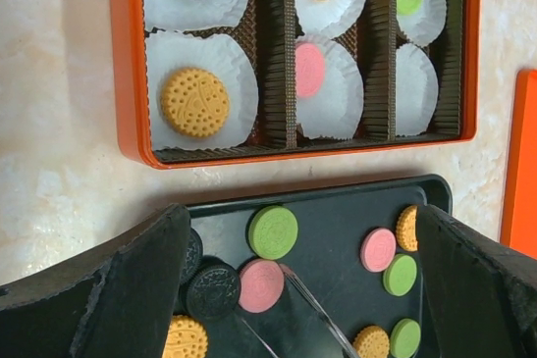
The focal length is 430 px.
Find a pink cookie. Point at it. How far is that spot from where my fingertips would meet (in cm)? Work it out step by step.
Where the fingertips would meet: at (300, 214), depth ≈ 14.9 cm
Pink cookie: at (378, 249), depth ≈ 42.6 cm
Forward = object depth - fingertip depth = 42.6 - 14.9 = 27.7 cm
Right of the fingertips ≈ 7.8 cm
Down from the fingertips ≈ 7.2 cm
Total distance = √(forward² + right² + down²) = √(27.7² + 7.8² + 7.2²) = 29.7 cm
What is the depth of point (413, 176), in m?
0.431
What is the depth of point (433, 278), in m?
0.129
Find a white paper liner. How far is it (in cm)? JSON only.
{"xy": [173, 12], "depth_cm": 28.6}
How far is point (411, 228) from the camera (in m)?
0.447
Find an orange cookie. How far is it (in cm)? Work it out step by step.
Pixel: (193, 94)
Edge pixels: (161, 91), (228, 113)
Size in the image = √((228 - 161)² + (113 - 91)²) = 71 px
Physical size ≈ 4.9 cm
Depth = focal length × physical size / size in the image = 430 × 4.9 / 71 = 29.7 cm
